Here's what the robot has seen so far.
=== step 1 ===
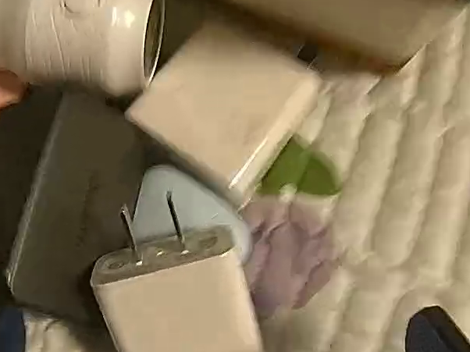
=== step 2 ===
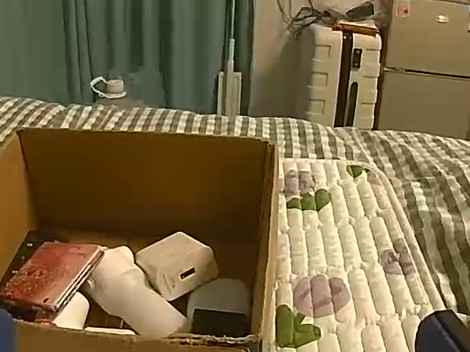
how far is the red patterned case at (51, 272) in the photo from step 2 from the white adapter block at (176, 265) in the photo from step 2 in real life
Around 96 mm.
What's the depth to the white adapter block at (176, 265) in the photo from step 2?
355 mm or so.
